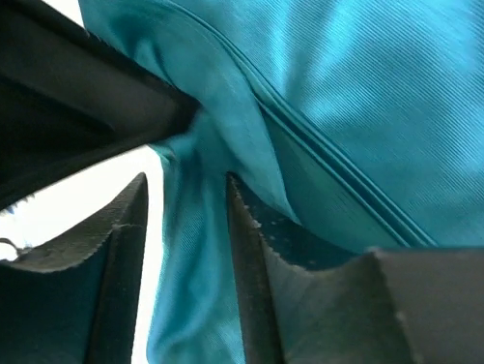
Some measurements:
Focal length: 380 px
hand lateral shift for the cloth located at 330,27 (cm) = right by 4.2
jaw tips to the cloth located at 330,27 forward along the gripper's axis (cm) = 1.1
